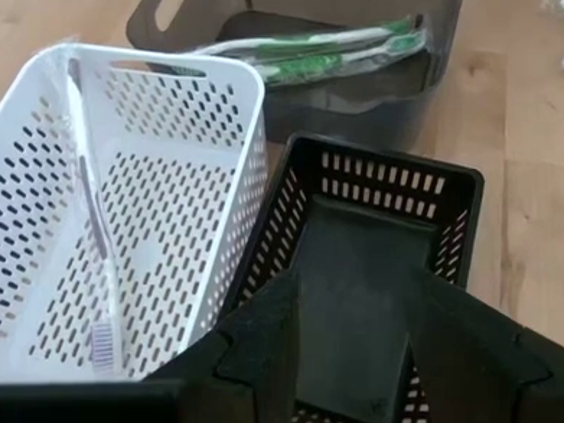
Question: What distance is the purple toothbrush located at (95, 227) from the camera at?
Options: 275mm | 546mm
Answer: 275mm

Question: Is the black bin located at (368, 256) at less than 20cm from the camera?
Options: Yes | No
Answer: No

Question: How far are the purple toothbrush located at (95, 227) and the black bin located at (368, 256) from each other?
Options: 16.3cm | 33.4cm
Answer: 16.3cm

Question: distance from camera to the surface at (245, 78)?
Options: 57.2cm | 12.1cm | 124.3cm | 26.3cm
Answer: 26.3cm

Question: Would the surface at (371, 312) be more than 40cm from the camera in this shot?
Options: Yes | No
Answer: No

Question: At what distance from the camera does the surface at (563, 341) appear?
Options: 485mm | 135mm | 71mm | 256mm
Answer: 256mm

